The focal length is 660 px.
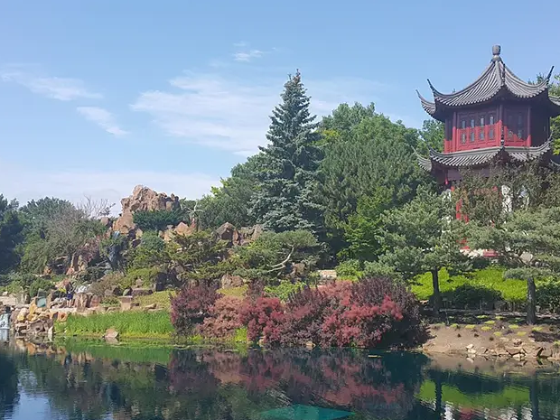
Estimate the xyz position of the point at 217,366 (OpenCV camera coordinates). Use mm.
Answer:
(-1861, 4636, 19538)

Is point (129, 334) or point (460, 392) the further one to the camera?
point (129, 334)

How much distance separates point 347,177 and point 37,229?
32007 mm

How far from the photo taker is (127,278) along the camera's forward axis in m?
32.6

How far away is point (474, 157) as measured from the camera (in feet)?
101

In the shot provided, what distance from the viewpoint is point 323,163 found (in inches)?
1411

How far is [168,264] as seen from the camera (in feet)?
106

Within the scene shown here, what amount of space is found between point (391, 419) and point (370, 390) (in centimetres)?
261

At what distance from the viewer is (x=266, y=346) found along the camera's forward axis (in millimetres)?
23135

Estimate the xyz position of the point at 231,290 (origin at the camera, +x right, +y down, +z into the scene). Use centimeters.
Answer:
(-217, 361, 2957)

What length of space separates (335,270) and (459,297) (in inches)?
300

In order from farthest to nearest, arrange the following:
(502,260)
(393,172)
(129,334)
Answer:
(393,172) → (129,334) → (502,260)

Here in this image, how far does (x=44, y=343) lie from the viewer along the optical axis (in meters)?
26.5

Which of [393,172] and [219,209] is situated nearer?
[393,172]

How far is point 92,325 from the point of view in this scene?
1117 inches

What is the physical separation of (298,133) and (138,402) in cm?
2220

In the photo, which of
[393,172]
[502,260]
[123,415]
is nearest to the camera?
[123,415]

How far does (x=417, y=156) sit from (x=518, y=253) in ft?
39.9

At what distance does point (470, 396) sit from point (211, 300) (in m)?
12.6

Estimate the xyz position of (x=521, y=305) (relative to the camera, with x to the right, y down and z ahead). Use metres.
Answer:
(8.51, 3.37, 23.07)

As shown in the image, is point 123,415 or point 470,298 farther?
point 470,298

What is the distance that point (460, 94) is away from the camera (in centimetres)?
3261

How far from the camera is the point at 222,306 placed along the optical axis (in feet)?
83.1
